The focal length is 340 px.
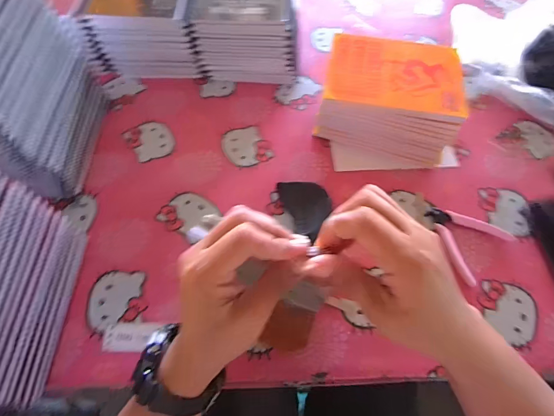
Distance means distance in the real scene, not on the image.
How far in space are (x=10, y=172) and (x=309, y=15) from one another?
63.0cm

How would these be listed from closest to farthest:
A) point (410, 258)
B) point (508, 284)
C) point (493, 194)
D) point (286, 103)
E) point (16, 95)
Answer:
point (410, 258)
point (16, 95)
point (508, 284)
point (493, 194)
point (286, 103)

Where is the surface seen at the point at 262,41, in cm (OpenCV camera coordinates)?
(-2.3, -27.4, 56.5)

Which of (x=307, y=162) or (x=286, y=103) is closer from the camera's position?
(x=307, y=162)

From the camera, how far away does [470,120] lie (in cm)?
59.2

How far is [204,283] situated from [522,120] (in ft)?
2.050

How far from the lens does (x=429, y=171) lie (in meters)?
0.530

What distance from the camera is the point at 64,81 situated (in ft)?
1.527

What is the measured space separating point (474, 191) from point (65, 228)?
1.907ft

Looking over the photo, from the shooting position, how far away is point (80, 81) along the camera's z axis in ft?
1.633

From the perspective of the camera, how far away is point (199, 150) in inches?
21.73

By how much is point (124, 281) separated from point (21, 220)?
14.0 cm

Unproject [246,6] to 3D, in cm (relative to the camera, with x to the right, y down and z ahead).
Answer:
(-4.8, -32.0, 54.3)

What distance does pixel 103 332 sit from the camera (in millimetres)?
416

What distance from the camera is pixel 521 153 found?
1.836 feet

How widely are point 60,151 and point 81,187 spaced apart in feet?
0.202

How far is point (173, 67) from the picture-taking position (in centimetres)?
59.6

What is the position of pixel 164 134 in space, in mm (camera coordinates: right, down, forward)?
(-185, -121, 566)

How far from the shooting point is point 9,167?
14.90 inches

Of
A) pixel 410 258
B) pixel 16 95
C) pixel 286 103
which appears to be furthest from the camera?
pixel 286 103

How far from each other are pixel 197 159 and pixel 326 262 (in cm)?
38.9

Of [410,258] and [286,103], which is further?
[286,103]

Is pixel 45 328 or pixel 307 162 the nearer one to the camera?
pixel 45 328
